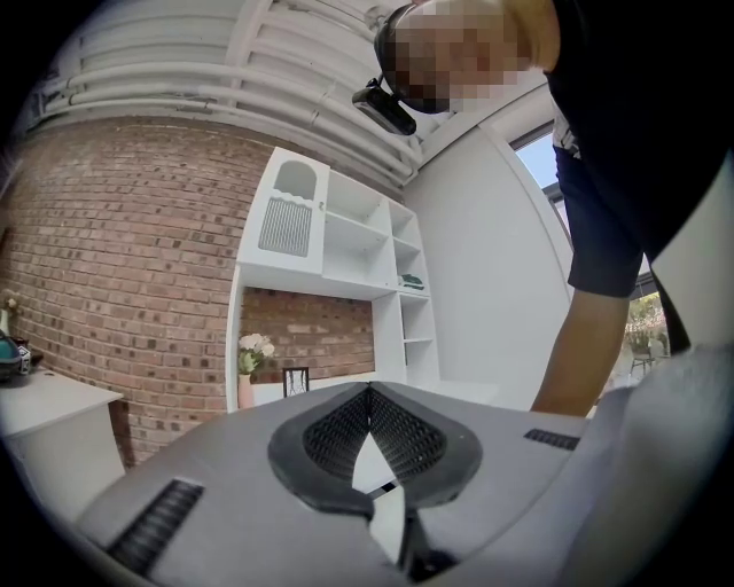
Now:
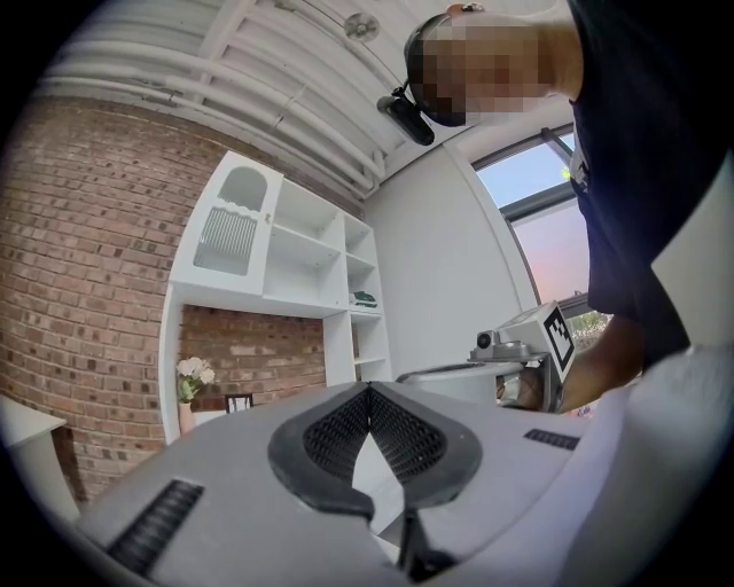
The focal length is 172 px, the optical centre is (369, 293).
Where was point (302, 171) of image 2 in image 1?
[341, 162]
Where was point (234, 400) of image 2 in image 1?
[291, 373]
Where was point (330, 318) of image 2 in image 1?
[379, 299]
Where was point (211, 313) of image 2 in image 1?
[270, 295]
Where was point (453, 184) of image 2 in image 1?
[493, 165]
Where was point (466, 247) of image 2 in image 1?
[511, 228]
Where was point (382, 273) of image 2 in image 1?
[427, 256]
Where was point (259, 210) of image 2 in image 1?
[313, 199]
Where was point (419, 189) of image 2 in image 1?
[459, 172]
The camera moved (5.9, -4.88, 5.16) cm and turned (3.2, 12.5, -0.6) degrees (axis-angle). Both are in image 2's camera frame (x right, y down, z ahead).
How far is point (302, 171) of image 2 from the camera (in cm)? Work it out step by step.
In image 1: (341, 162)
Lens distortion: too large to triangulate
Estimated depth: about 135.4 cm
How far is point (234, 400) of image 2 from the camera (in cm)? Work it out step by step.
In image 1: (291, 373)
Lens distortion: too large to triangulate
Estimated depth: about 53.9 cm
